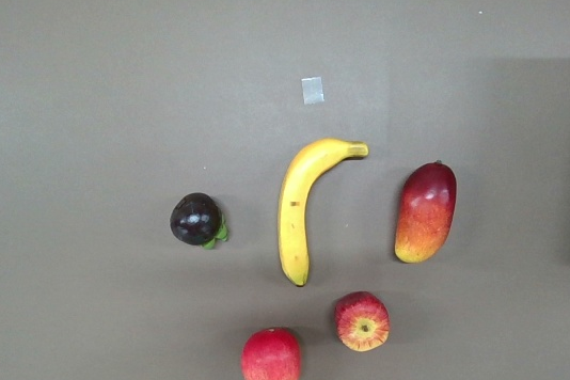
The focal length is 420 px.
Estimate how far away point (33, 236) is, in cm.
53.8
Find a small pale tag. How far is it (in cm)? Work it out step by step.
Position in the image: (312, 90)
Edge pixels: (311, 77), (314, 103)
Size in the image = √((314 − 311)² + (103 − 77)²) = 26 px
Physical size ≈ 3.1 cm
Depth = focal length × physical size / size in the image = 420 × 3.1 / 26 = 50.1 cm
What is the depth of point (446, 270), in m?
0.532
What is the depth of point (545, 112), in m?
0.495
